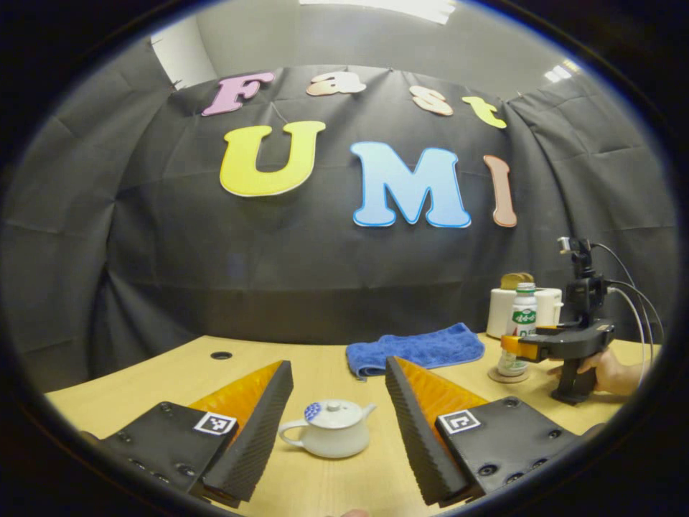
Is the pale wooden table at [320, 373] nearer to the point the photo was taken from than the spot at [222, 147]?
Yes
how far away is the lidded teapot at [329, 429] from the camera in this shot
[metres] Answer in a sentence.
The camera is 0.166 metres from the lidded teapot at [329, 429].
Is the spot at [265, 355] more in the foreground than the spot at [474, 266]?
Yes
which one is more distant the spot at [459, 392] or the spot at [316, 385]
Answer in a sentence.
I think the spot at [316, 385].
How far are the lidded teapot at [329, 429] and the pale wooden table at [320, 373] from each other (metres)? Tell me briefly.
~0.283 metres
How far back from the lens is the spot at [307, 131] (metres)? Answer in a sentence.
The depth is 0.637 metres.
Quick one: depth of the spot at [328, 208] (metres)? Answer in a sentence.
The depth is 0.615 metres.
